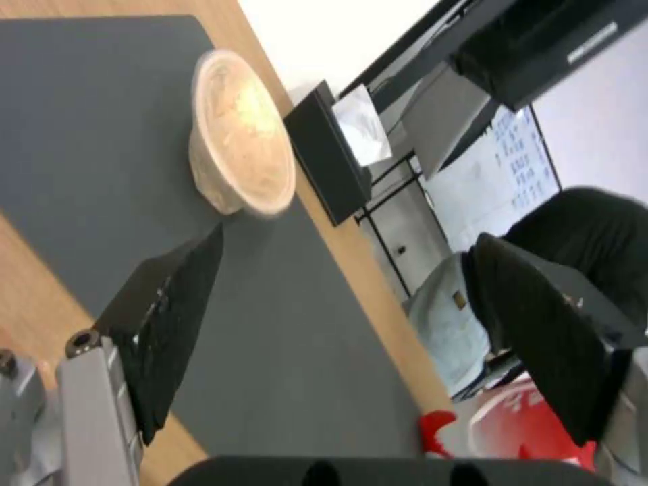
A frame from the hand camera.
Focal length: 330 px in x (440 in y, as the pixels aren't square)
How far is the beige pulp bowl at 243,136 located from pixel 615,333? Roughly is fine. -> 42 centimeters
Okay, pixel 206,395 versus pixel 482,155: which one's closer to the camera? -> Pixel 206,395
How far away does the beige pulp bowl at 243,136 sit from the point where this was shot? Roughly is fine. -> 43 centimeters
